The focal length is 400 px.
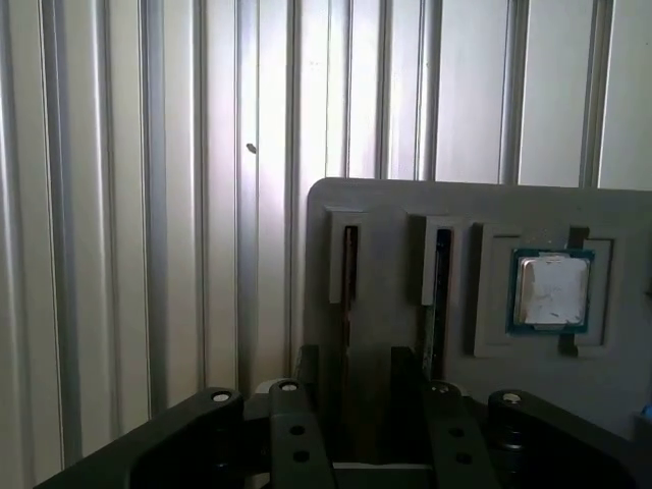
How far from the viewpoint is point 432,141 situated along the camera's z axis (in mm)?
179

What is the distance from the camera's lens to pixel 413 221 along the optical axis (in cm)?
17.1

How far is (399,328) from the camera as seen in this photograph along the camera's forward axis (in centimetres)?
17.7

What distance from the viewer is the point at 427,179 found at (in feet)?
0.589

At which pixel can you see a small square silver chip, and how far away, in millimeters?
(552, 290), 169 millimeters

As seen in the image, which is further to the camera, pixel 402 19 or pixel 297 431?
pixel 402 19

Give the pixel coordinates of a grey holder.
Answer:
(393,209)

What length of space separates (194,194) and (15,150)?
76mm

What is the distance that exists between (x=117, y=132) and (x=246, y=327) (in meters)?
0.101

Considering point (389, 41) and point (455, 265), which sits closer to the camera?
point (455, 265)

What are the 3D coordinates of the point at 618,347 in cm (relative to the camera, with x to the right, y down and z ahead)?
(13.6, 4.6, 18.5)

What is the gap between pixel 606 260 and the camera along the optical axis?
0.566ft

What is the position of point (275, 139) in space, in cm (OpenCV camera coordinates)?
(-2.2, -4.8, 17.5)

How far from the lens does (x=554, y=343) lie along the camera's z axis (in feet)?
0.600

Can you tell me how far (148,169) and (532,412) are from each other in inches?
6.54

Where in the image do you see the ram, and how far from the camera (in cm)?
(350,267), 15.4 cm

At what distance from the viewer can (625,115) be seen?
0.183 m

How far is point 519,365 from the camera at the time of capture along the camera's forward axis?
183mm

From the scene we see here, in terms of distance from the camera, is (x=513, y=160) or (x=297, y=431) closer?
(x=297, y=431)

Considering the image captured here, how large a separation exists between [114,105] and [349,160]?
0.338 ft
